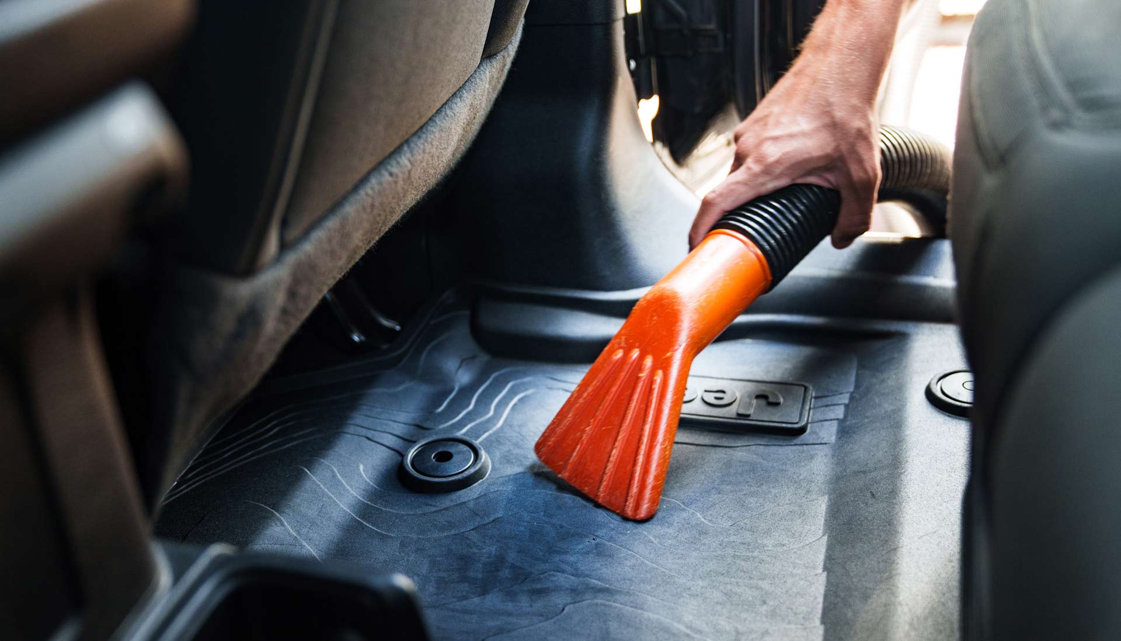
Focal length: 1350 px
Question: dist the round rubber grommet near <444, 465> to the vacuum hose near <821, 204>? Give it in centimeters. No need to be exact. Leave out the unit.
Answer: 31

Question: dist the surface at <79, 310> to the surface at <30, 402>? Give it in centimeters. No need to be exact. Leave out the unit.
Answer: 4

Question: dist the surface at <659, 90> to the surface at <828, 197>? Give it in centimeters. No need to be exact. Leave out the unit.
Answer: 24

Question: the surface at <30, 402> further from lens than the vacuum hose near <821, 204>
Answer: no

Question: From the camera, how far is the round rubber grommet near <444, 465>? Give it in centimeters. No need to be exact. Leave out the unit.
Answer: 89

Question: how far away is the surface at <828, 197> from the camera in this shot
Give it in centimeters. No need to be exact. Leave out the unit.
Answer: 93

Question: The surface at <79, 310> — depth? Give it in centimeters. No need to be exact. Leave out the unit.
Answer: 51

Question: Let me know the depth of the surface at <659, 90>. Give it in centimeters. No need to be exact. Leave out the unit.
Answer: 111

